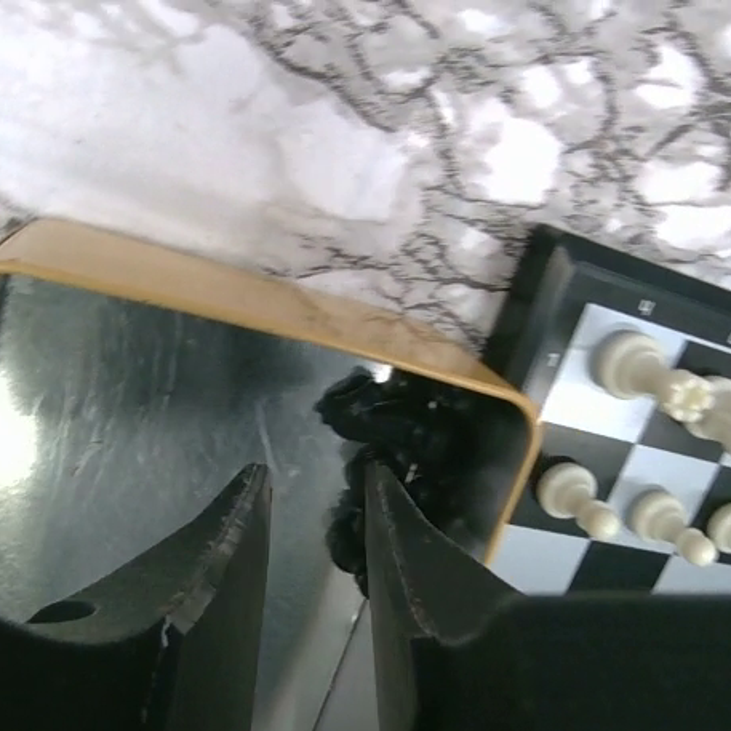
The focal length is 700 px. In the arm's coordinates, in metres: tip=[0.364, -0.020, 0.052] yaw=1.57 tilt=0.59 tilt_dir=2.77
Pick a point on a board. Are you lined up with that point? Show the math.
Board: at (586, 295)
Where the gripper would land: (290, 423)
Gap right in the image ≈ 0.073 m
Gap up in the image ≈ 0.034 m
Image right, in the arm's axes = (cos(yaw), sin(yaw)) = (cos(1.57), sin(1.57)) = (0.001, 1.000)
Image up, in the arm's axes = (-sin(yaw), cos(yaw)) = (-1.000, 0.001)
Move = gap right · image right + gap up · image up = 0.073 · (0.001, 1.000) + 0.034 · (-1.000, 0.001) = (-0.034, 0.073) m
Target = tip + move = (0.364, -0.020) + (-0.034, 0.073) = (0.330, 0.053) m
Length of the move = √((-0.034)² + 0.073²) = 0.081 m
Lined up (within 0.02 m)? 0.081 ≥ 0.02, so no
